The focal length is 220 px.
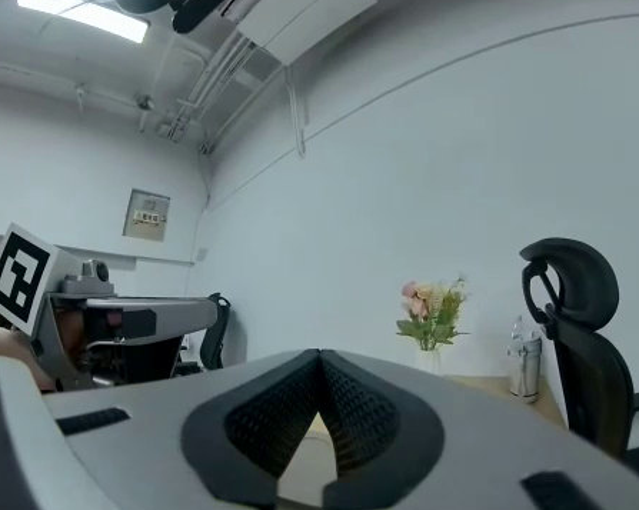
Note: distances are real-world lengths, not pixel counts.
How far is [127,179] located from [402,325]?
2935 mm

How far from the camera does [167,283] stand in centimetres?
216.6

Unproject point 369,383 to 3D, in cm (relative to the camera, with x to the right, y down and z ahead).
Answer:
(1.8, 4.7, 7.1)

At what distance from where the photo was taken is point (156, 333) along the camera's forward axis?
0.129 meters

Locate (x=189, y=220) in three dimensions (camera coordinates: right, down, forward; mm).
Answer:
(-1608, -415, 2422)

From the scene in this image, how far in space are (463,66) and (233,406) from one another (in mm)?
1348

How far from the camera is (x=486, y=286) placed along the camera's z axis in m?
0.641

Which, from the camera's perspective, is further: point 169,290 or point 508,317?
point 169,290

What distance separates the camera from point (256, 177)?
5.793ft

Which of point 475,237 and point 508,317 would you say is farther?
point 475,237

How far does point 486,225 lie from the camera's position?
2.156 ft

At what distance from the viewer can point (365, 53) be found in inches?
44.12

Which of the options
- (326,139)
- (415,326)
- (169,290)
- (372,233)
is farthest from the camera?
(169,290)

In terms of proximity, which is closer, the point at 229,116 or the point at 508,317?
the point at 508,317

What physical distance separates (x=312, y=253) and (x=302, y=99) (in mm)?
1305

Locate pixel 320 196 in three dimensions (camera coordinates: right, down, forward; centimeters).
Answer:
(0.7, -34.3, 122.9)

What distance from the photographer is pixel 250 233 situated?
169.9 cm

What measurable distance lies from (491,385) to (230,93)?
3.031 meters

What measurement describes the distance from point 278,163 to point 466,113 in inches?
51.09

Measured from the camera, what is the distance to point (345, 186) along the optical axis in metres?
1.119

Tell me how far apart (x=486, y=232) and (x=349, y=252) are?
1.998 ft

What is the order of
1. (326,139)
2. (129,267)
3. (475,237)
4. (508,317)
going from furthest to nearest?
(129,267)
(326,139)
(475,237)
(508,317)

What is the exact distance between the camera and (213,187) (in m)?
2.435
